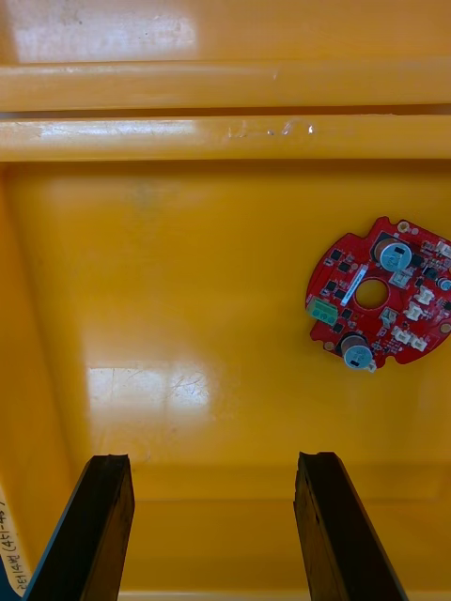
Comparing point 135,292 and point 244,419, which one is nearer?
point 135,292

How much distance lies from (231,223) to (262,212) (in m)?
0.019

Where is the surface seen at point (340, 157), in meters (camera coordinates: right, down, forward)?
(0.047, -0.051, 0.139)

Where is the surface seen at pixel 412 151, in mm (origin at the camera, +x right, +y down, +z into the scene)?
(74, -52, 137)

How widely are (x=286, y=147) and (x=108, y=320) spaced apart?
0.157 m

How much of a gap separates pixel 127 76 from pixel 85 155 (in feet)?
0.104

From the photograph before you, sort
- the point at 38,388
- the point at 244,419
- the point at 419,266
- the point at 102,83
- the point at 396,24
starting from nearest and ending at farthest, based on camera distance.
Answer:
the point at 102,83 → the point at 396,24 → the point at 419,266 → the point at 38,388 → the point at 244,419

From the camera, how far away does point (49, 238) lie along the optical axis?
218 millimetres

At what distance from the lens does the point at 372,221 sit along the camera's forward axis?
21.2cm

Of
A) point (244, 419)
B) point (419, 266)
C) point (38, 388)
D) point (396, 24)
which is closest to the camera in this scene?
point (396, 24)

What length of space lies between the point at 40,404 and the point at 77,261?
103mm

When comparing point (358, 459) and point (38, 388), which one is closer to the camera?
point (38, 388)

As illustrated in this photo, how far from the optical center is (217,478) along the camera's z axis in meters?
0.291

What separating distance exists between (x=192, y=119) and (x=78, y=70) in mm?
42

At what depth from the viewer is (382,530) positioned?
0.279m

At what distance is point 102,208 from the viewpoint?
0.211 metres

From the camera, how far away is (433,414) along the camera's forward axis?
0.872ft

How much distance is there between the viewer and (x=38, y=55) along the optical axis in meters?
0.182

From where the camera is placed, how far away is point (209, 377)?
255mm

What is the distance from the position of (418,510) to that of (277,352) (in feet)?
0.610

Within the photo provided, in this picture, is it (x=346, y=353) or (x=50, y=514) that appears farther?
(x=50, y=514)

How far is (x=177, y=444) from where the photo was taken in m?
0.278

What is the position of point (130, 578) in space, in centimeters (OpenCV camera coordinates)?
(-6.0, 20.1, 25.5)
